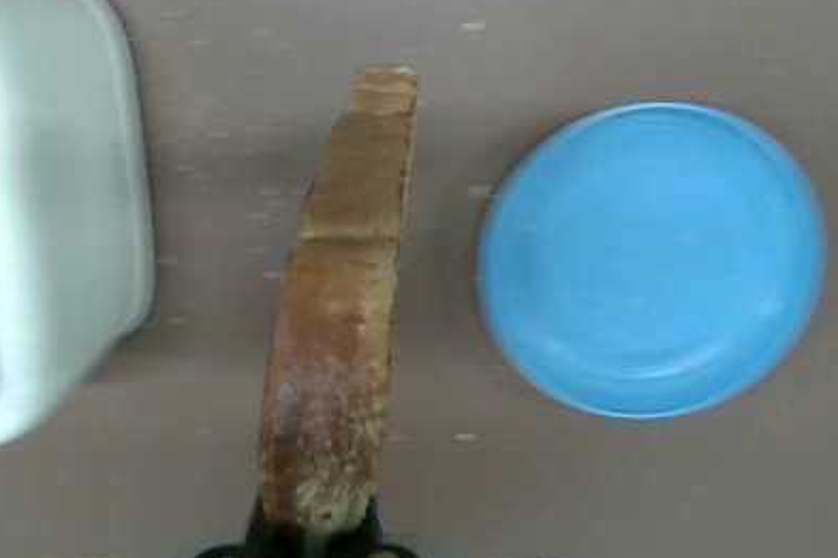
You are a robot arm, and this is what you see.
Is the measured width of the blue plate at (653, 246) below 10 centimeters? no
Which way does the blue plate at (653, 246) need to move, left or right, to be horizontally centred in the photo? left
